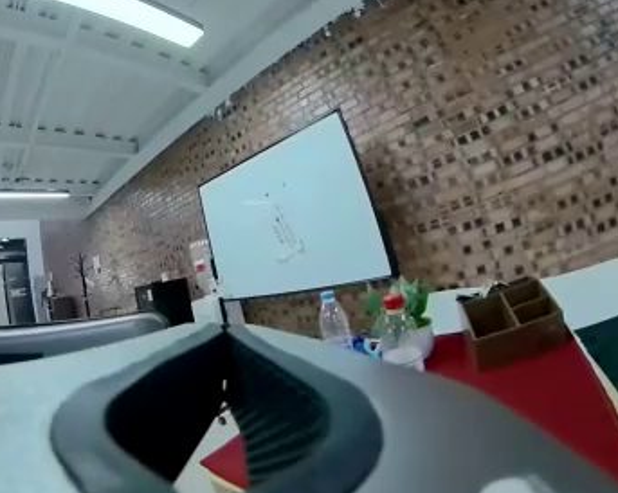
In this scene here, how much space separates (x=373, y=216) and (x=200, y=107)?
1979 mm

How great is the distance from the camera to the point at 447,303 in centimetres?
136.2

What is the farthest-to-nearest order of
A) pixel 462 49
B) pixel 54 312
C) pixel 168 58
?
pixel 54 312 > pixel 168 58 > pixel 462 49

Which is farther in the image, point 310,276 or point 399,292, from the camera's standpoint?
point 310,276

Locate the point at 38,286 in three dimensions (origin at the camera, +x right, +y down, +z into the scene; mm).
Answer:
(-5409, 1177, 3912)

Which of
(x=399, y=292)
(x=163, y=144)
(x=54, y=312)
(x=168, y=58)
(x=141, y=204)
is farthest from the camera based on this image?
(x=54, y=312)

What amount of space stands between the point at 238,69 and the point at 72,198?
13.061 ft

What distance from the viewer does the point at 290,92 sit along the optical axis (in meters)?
1.809

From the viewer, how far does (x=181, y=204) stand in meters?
2.533

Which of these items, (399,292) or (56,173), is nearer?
(399,292)

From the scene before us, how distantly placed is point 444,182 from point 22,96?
11.203ft

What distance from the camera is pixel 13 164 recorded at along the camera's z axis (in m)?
2.100

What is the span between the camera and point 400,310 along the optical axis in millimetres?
460

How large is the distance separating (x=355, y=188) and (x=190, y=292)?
2054 millimetres

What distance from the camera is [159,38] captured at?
1.535 metres

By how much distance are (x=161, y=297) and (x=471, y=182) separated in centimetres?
259.0

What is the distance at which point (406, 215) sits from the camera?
1.610 meters

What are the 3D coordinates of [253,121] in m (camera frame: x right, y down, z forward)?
(-0.415, -1.002, 1.995)

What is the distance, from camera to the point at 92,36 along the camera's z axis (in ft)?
3.835

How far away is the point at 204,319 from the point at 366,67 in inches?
86.74

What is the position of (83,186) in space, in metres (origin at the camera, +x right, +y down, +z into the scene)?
(-3.714, -0.887, 3.421)

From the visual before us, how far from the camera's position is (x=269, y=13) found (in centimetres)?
173.2

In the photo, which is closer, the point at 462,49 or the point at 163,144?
the point at 462,49
